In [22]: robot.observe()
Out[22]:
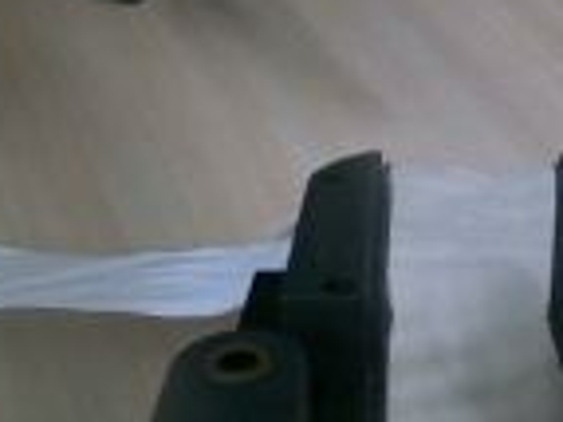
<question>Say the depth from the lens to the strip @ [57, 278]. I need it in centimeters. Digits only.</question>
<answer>18.1</answer>
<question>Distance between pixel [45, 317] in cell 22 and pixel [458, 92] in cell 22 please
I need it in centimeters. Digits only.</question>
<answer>9.9</answer>
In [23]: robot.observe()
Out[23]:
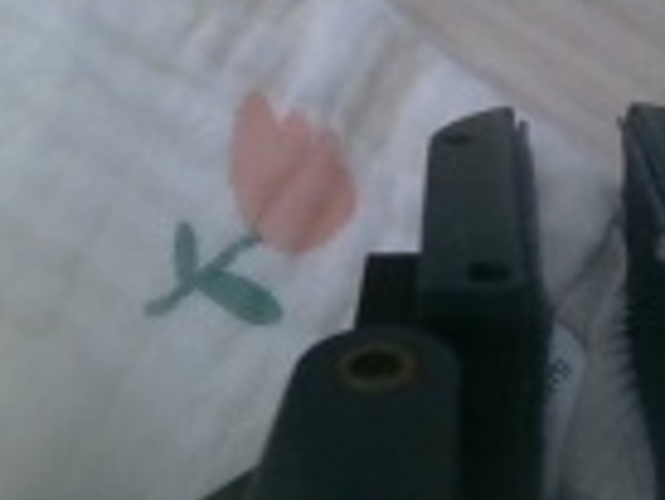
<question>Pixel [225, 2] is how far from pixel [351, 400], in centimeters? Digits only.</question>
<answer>8.2</answer>
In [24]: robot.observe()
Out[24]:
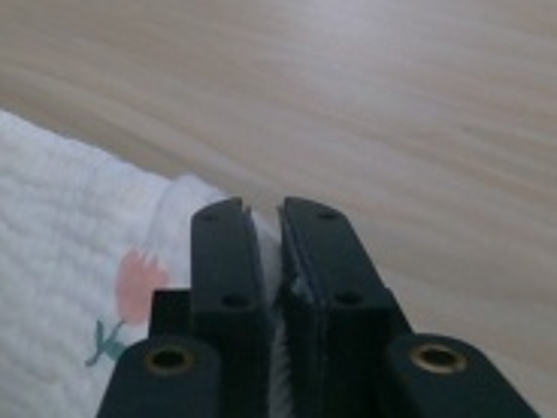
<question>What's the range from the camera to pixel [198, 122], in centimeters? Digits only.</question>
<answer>28.5</answer>
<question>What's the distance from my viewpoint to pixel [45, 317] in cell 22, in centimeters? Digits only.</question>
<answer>18.4</answer>
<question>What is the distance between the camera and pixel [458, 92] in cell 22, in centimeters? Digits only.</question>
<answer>18.5</answer>
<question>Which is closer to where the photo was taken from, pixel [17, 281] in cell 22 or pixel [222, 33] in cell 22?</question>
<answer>pixel [17, 281] in cell 22</answer>
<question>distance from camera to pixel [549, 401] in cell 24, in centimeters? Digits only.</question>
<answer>18.9</answer>
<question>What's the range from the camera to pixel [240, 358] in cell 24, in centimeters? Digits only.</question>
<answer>7.7</answer>
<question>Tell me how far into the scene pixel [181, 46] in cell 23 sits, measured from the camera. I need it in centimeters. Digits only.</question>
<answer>13.6</answer>
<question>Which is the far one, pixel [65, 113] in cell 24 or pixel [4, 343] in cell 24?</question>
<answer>pixel [65, 113] in cell 24</answer>
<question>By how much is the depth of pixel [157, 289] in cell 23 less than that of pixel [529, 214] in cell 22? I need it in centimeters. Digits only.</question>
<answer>4.0</answer>
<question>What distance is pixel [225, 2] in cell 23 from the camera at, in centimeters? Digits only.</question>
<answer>13.7</answer>
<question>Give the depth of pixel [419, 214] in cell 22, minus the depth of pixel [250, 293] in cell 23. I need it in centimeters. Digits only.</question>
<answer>5.1</answer>
